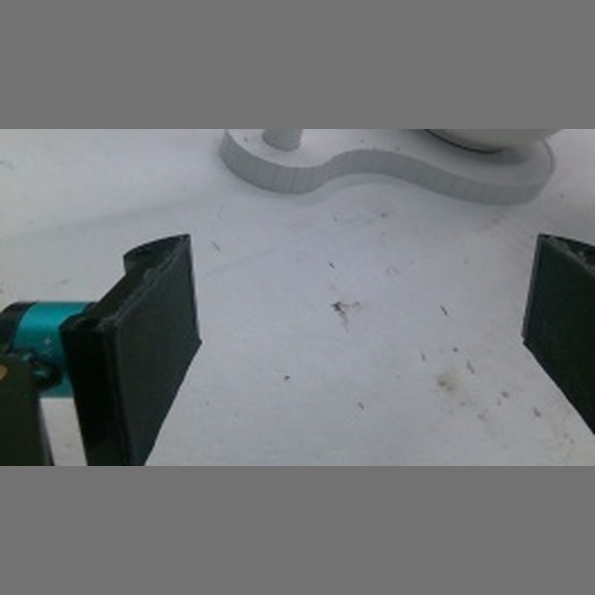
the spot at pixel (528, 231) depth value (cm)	28.3
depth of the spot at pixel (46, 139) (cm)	22.9
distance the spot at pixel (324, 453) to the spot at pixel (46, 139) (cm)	19.1
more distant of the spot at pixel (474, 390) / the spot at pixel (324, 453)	spot at pixel (474, 390)
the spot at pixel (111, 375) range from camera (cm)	7.2
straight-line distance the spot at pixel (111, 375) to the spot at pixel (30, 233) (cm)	14.4
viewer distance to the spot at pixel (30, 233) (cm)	18.9
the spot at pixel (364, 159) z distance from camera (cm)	27.5
